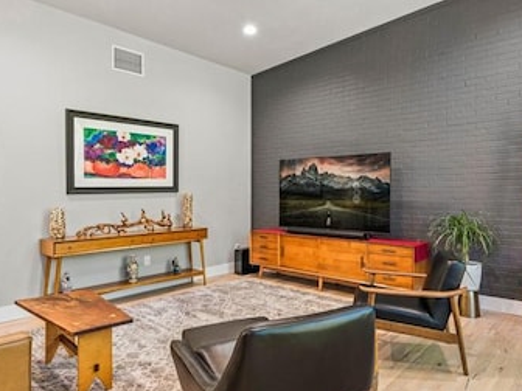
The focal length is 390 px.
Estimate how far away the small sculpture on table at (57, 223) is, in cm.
399.4
